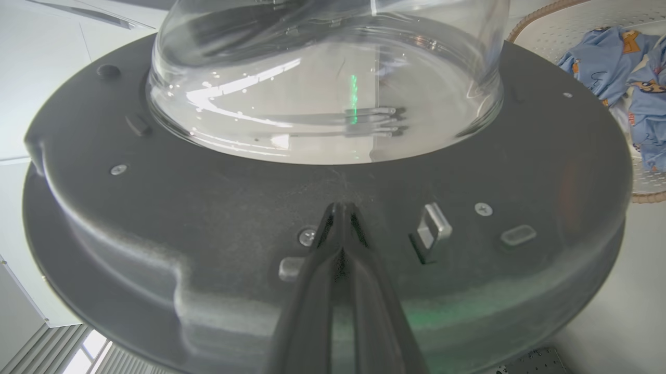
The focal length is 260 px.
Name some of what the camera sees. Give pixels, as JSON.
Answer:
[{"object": "metal latch hook", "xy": [432, 231]}]

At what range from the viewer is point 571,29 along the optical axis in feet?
1.01
